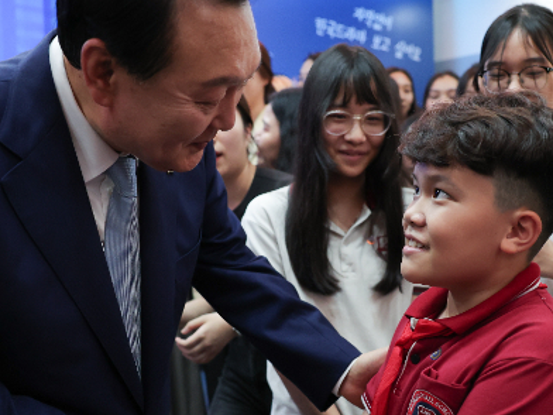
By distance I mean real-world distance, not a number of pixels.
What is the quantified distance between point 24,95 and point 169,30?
242 mm

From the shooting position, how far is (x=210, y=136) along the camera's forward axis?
1.09 metres

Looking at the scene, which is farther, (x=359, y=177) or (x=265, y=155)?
(x=265, y=155)

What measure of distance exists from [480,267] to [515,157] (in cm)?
17

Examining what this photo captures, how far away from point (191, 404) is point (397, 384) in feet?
5.76

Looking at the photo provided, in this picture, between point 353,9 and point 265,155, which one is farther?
point 353,9

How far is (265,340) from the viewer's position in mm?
1331

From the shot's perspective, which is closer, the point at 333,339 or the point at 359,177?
the point at 333,339

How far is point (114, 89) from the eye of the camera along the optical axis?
39.8 inches

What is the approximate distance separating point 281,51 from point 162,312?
5.53 meters

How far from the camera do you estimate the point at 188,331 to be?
2099mm

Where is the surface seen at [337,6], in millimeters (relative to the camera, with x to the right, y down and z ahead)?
(561, -1825, 6801)

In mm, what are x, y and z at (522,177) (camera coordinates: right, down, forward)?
(360, -44, 1070)

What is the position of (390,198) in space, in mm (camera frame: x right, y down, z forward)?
(286, -22, 1849)

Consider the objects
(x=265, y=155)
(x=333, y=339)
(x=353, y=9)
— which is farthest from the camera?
(x=353, y=9)

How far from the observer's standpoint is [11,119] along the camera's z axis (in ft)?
3.33

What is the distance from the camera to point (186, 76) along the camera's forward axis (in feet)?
3.23

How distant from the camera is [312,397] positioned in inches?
51.7

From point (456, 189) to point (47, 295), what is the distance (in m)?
0.59

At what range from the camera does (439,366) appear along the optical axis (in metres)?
1.05

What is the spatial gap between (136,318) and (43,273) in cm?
20

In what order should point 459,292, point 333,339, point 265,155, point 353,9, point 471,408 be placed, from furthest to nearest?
1. point 353,9
2. point 265,155
3. point 333,339
4. point 459,292
5. point 471,408

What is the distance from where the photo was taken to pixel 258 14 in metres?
6.26
